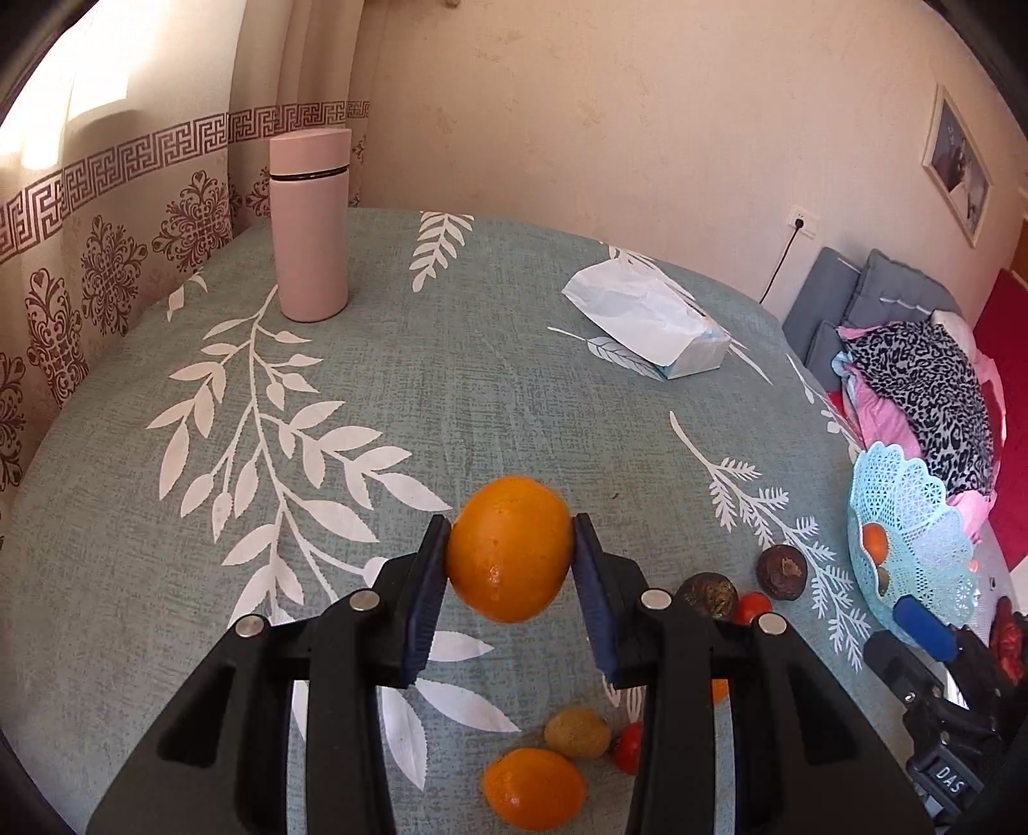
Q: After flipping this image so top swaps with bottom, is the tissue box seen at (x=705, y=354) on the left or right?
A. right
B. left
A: A.
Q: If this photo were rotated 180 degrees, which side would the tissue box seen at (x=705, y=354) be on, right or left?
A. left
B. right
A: A.
